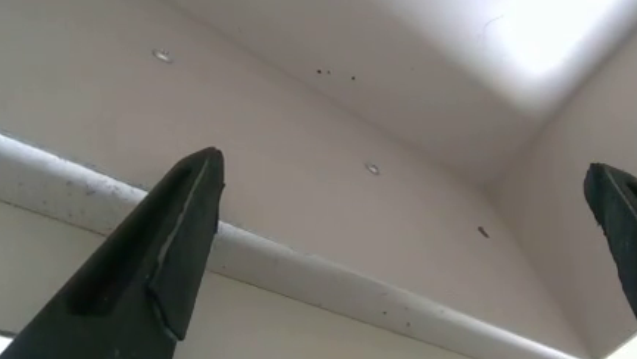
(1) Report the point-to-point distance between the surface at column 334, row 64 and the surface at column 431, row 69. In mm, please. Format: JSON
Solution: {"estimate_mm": 53}
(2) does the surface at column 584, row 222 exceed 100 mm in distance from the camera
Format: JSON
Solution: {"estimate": true}
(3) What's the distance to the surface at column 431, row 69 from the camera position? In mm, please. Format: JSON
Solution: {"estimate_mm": 255}
